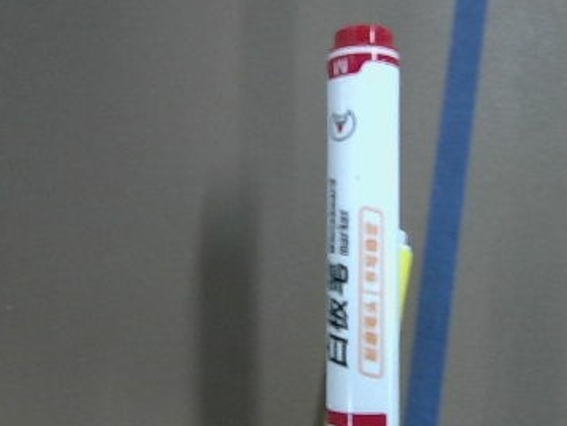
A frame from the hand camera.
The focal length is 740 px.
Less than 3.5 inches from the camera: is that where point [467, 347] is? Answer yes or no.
no
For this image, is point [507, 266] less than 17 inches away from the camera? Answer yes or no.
yes
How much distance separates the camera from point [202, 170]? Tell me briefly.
I'd estimate 8.5 inches.
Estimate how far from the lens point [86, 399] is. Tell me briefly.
That's 8.1 inches.
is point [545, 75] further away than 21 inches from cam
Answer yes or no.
no
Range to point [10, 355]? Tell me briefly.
8.1 inches, roughly.
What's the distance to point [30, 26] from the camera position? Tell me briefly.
8.7 inches or so.
